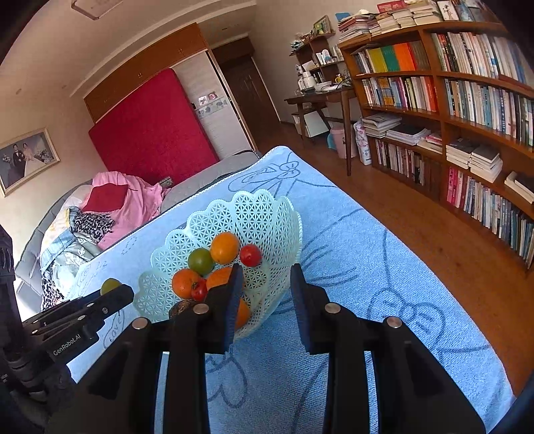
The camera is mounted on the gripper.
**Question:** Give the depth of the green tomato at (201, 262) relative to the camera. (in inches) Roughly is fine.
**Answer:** 10 in

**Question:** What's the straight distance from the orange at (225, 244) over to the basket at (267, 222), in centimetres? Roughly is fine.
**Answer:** 6 cm

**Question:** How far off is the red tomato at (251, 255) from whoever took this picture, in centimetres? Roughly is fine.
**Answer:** 23 cm

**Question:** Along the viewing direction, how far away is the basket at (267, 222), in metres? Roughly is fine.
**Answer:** 0.25 m

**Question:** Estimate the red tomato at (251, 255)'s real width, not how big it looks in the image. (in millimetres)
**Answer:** 24 mm

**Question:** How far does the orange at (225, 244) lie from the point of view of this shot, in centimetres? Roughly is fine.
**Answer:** 25 cm

